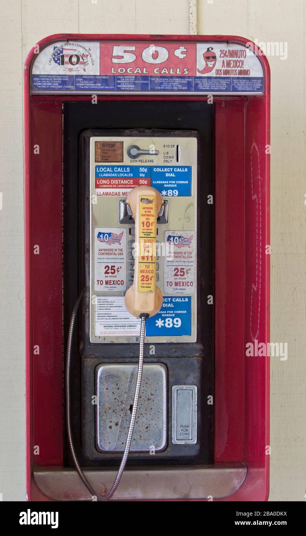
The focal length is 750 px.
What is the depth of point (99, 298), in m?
1.171
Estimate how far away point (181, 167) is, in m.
1.173
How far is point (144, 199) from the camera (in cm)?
112.7
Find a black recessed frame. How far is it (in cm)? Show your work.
Pixel: (76, 272)
Edges: (130, 103), (141, 462)
Span in pixels = √((141 - 130)² + (462 - 103)²) = 359 px
Real span ≈ 58.2 cm
Depth = focal length × real span / span in pixels = 750 × 58.2 / 359 = 121.6 cm
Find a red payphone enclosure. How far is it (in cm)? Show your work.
Pixel: (233, 249)
Edges: (149, 37), (169, 497)
Span in pixels = √((169 - 149)² + (497 - 37)²) = 460 px
Real span ≈ 75.9 cm
Depth = focal length × real span / span in pixels = 750 × 75.9 / 460 = 123.8 cm
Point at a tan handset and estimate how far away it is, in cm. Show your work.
Pixel: (144, 251)
Edges: (143, 312), (146, 186)
Span in pixels = √((146 - 143)² + (312 - 186)²) = 126 px
Real span ≈ 19.2 cm
Depth = focal length × real span / span in pixels = 750 × 19.2 / 126 = 114.3 cm
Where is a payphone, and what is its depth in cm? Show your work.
Pixel: (147, 269)
Edges: (147, 38), (147, 498)
Span in pixels = 498 - 38 = 460 px
Real span ≈ 73.8 cm
Depth = focal length × real span / span in pixels = 750 × 73.8 / 460 = 120.3 cm
